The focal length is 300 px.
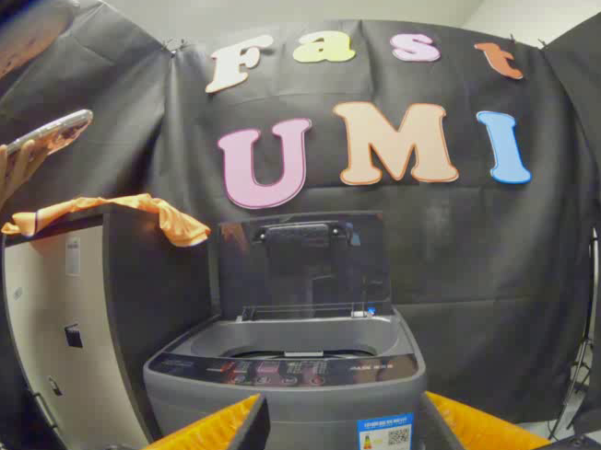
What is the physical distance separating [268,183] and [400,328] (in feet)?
1.956

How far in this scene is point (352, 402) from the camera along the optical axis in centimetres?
27.3

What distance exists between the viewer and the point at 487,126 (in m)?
0.793

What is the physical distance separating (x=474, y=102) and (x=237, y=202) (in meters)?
0.852

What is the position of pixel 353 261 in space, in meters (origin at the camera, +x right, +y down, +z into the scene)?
(0.104, 0.082, 0.583)

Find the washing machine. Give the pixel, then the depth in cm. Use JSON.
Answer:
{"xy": [302, 412], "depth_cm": 27.7}

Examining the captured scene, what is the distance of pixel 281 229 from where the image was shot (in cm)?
60.6

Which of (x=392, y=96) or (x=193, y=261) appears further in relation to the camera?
(x=392, y=96)

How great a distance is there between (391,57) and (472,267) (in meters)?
0.879

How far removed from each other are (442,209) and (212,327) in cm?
67.7

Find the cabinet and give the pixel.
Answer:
(61,339)

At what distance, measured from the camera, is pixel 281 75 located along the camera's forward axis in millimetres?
942

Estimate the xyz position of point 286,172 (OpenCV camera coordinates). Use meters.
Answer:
(-0.043, -0.173, 0.856)

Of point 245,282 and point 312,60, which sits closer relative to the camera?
point 245,282

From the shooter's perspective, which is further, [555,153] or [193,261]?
[555,153]

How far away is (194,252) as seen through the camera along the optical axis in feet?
2.024

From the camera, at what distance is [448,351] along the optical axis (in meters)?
0.703

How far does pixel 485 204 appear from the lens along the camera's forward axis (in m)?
0.755

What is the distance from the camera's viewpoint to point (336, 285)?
58.5 cm
